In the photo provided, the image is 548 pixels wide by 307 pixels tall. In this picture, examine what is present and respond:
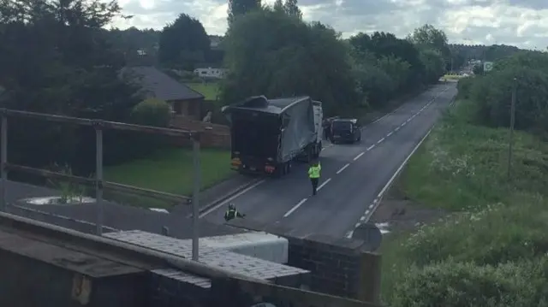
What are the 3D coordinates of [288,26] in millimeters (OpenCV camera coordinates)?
(969, -8198, 53469)

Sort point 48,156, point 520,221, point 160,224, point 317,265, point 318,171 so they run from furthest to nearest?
point 318,171
point 520,221
point 48,156
point 160,224
point 317,265

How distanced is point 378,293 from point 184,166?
43.1ft

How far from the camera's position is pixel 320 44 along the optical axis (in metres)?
53.0

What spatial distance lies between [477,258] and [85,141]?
900cm

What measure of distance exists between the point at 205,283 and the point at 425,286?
8.43 metres

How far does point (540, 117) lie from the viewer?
182 ft

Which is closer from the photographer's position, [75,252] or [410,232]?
[75,252]

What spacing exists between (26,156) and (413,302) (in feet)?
27.7

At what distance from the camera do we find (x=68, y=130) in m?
13.8

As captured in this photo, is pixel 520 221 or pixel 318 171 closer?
pixel 520 221

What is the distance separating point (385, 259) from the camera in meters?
19.6

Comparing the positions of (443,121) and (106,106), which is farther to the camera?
(443,121)

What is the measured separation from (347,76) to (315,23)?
166 inches

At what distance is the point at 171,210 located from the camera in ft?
40.2

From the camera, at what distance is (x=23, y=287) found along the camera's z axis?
707cm

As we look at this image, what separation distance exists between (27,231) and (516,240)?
1390cm

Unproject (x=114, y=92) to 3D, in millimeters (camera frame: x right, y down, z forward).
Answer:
(-6648, -2531, 34406)

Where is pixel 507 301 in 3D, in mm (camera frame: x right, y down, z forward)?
(3888, 2469, 13773)

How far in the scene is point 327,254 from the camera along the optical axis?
8188 millimetres

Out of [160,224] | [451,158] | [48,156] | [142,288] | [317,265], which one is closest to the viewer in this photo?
[142,288]

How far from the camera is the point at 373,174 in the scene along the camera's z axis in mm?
38625

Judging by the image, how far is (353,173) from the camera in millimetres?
39250
